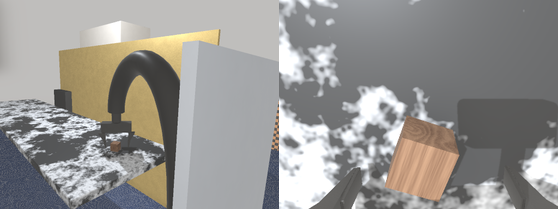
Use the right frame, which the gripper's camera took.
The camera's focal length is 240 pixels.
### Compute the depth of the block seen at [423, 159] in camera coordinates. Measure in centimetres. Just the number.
13.8

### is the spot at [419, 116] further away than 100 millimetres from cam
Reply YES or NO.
YES

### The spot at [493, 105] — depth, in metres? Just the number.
0.163

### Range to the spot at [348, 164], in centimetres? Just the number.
18.0

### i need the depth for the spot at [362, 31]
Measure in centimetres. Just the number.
15.0

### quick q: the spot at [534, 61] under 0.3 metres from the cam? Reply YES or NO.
YES

